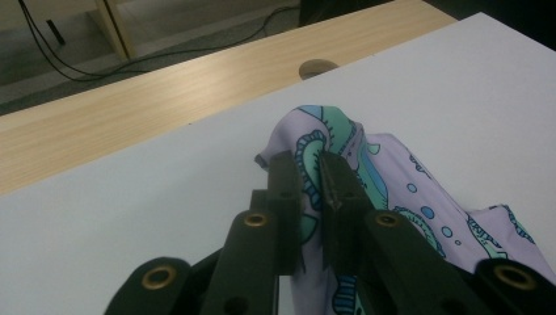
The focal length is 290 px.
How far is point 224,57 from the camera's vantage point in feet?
1.002

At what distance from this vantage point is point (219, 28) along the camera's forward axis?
1.484 m

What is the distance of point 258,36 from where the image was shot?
147.2 centimetres

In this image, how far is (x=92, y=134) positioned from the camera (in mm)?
233

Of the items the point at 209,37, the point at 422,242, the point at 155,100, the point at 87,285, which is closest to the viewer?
the point at 422,242

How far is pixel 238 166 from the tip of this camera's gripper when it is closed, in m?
0.094

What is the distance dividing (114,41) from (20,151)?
1.178 m

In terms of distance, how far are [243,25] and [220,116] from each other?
145.9 centimetres

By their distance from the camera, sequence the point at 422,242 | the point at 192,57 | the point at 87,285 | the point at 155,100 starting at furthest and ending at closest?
the point at 192,57, the point at 155,100, the point at 87,285, the point at 422,242

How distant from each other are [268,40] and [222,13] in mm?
1423

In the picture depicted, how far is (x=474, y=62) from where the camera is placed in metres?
0.301

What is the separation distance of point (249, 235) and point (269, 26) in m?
1.631

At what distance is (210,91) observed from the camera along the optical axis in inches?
10.77

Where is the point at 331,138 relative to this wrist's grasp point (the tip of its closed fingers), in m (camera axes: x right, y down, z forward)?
(0.014, -0.016, 0.016)

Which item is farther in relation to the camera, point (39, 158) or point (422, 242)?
point (39, 158)

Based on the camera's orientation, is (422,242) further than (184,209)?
No

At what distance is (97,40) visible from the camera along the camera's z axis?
4.382 ft

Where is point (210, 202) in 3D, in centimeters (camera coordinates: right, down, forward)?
(-4.3, 2.9, 18.2)

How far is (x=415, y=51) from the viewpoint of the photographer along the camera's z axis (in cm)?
30.3

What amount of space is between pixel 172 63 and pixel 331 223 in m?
1.381

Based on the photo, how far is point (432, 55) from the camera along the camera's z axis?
0.301m

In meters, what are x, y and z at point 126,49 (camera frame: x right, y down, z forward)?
(-0.663, -0.473, 1.234)

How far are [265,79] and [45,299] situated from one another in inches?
9.31

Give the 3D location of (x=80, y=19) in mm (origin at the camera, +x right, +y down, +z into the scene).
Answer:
(-991, -694, 1414)

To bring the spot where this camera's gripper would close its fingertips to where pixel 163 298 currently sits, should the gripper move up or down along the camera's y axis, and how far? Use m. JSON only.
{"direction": "down", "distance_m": 0.019}

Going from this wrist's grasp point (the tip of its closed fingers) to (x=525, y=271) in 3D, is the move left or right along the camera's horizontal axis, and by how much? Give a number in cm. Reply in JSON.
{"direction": "right", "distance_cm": 4.1}

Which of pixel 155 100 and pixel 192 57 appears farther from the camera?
pixel 192 57
